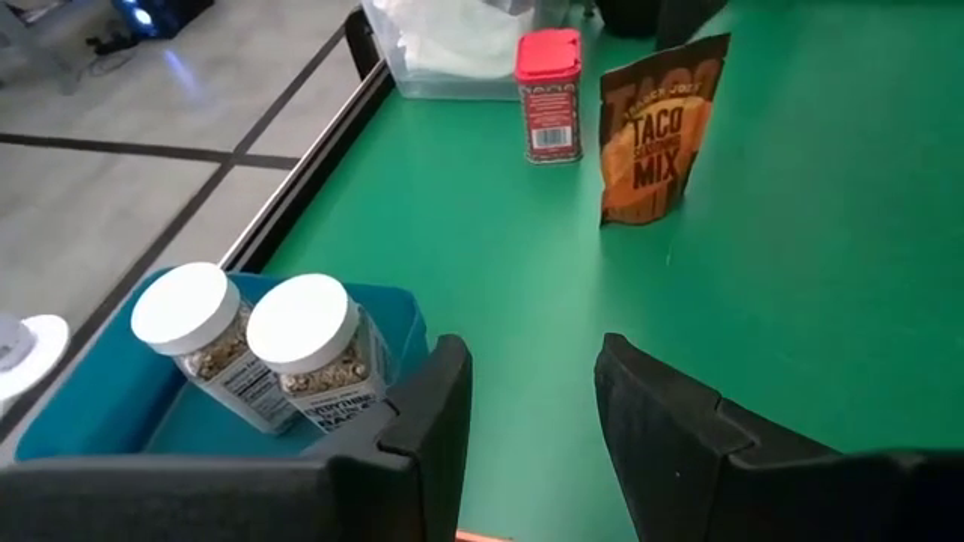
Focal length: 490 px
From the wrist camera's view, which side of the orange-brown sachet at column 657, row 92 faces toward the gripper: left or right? Left
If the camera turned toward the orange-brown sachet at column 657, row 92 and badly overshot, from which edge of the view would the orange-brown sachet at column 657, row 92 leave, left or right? Left
